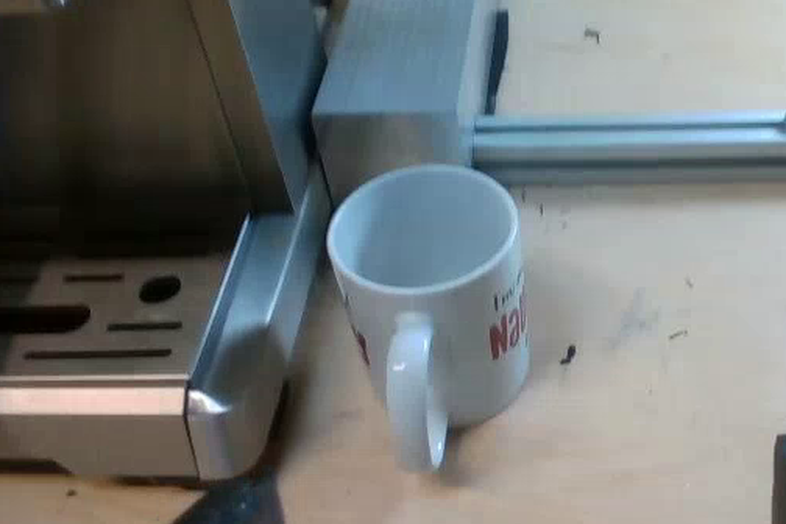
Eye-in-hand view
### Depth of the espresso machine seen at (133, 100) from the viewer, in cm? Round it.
About 44 centimeters from the camera.

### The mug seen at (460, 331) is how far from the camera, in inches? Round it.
It's about 16 inches away.

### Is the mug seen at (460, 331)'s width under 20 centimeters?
Yes.

